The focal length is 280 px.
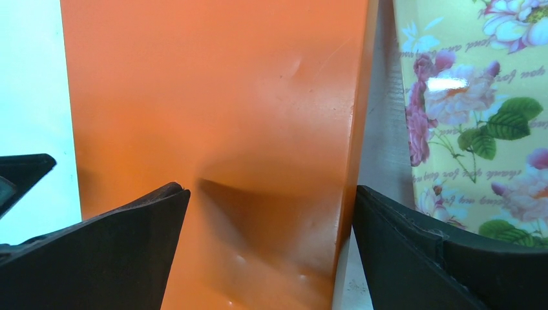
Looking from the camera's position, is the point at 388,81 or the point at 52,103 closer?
the point at 388,81

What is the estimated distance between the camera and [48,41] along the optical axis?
0.34 meters

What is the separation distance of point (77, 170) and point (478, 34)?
27.0 cm

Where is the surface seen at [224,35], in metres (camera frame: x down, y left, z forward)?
(-0.054, 0.021, 0.127)

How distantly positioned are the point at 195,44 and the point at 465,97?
0.466ft

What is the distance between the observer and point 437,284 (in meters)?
0.07

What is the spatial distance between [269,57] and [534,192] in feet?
0.48

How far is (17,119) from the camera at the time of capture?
1.333ft

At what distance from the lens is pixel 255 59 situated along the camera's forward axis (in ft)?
0.40

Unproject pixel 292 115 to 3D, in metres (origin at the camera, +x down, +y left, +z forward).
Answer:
(-0.016, -0.009, 0.117)

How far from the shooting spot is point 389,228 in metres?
0.10

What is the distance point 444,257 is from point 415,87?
0.358ft

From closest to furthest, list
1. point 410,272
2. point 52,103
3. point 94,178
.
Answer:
1. point 410,272
2. point 94,178
3. point 52,103

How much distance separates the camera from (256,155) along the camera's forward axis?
0.13 meters

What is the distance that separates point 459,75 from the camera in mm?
147

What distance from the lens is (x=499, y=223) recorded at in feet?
0.48

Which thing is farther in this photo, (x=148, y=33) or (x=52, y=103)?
(x=52, y=103)
